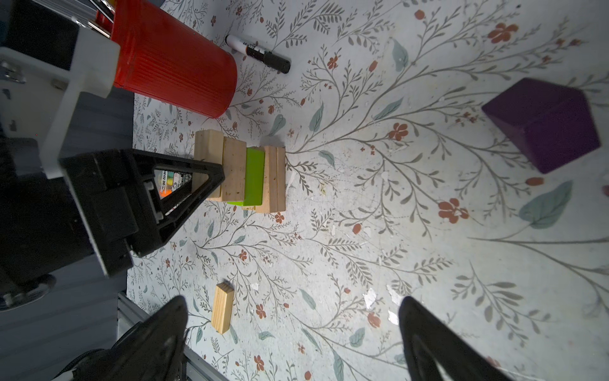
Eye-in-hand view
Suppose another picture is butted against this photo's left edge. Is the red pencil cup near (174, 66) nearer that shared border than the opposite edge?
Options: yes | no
yes
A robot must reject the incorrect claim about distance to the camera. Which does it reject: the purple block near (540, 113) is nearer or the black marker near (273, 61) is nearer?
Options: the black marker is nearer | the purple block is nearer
the black marker is nearer
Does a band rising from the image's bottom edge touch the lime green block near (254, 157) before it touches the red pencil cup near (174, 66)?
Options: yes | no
yes
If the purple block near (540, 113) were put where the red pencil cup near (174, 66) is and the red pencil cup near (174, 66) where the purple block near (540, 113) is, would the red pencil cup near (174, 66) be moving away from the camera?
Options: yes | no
no
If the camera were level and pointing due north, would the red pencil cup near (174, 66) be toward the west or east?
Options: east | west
west
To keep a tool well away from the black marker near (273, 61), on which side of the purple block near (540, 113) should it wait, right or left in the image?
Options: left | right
right
